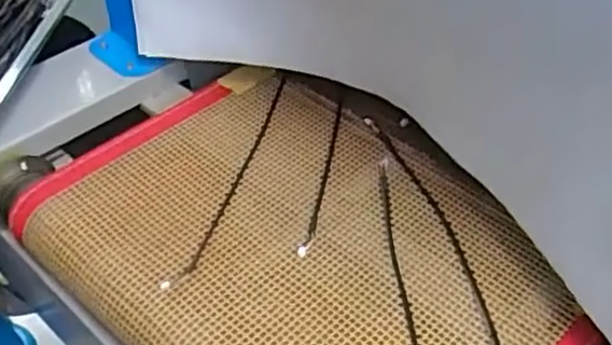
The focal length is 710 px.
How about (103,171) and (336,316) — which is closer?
(336,316)

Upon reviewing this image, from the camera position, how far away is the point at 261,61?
592 millimetres

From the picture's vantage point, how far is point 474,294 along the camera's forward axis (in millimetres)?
491

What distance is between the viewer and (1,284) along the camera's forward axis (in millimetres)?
999

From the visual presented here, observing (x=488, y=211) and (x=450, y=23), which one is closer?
(x=450, y=23)

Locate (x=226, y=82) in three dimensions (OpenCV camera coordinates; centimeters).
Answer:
(-7.3, -8.3, 65.2)

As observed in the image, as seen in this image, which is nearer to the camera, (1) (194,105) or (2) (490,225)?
(2) (490,225)

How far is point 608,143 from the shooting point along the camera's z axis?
0.391m

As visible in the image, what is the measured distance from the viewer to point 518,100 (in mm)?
446

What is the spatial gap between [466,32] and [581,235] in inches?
5.84

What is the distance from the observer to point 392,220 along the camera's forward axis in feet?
1.747

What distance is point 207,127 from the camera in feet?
1.990

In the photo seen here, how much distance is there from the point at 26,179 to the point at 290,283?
240mm

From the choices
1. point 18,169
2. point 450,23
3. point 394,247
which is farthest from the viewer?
point 18,169

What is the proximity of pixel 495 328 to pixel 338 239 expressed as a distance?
0.126 metres

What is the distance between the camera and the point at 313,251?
1.670 ft

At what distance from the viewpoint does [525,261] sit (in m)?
0.512

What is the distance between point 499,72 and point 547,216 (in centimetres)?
9.9

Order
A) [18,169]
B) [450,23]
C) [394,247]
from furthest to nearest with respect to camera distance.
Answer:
[18,169]
[394,247]
[450,23]

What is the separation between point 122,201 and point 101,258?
1.89 inches

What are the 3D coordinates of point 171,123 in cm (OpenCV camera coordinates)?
(-11.6, -4.2, 61.3)

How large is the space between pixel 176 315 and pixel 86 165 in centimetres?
16.8

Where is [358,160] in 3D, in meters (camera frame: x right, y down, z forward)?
(0.043, -0.010, 0.580)
